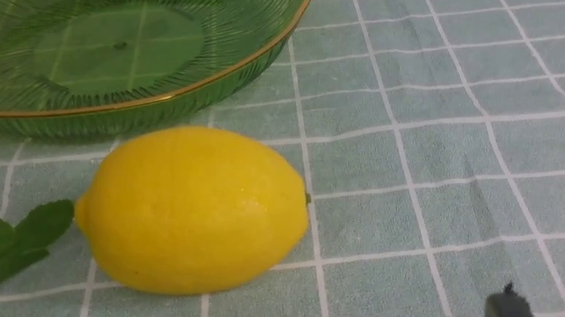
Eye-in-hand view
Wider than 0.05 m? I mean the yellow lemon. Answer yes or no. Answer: Yes.
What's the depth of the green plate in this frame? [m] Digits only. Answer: 0.438
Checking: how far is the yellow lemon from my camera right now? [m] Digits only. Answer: 0.233
